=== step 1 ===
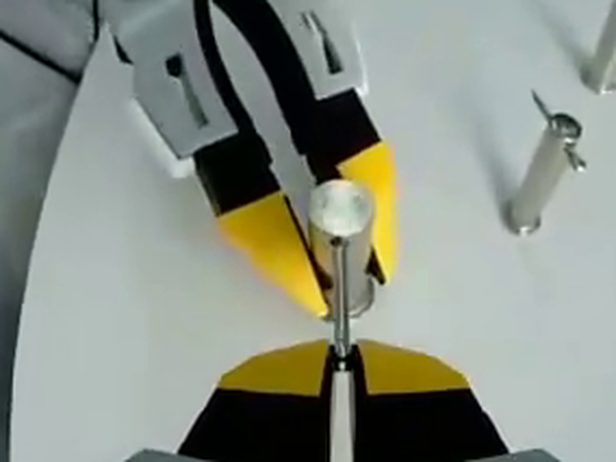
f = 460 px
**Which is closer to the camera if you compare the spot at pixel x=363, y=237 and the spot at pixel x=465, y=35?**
the spot at pixel x=363, y=237

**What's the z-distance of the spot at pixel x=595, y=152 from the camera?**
approximately 21.1 centimetres

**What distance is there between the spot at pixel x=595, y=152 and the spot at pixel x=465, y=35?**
approximately 11.8 centimetres

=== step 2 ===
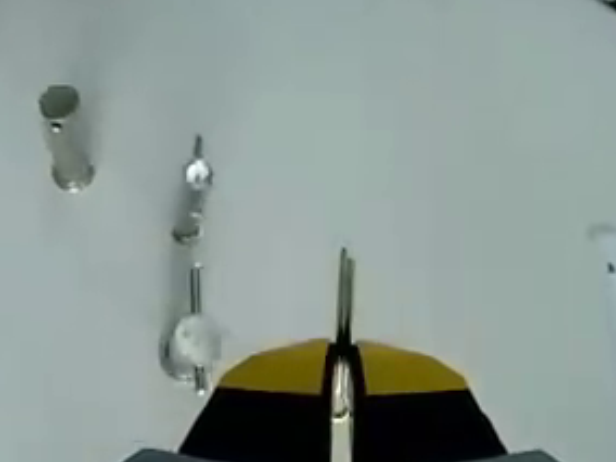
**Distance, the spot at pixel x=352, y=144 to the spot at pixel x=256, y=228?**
approximately 9.3 centimetres

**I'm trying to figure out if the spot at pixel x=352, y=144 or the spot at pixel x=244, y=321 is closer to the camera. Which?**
the spot at pixel x=244, y=321

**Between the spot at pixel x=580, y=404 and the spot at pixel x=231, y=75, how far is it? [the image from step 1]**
approximately 25.0 centimetres

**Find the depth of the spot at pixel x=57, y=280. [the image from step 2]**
approximately 20.9 centimetres

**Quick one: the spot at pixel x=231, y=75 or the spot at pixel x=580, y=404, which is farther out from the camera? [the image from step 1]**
the spot at pixel x=231, y=75

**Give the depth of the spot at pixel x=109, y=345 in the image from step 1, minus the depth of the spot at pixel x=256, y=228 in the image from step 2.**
-8.1 centimetres

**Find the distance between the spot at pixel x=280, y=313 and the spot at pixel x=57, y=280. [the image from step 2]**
approximately 11.7 centimetres

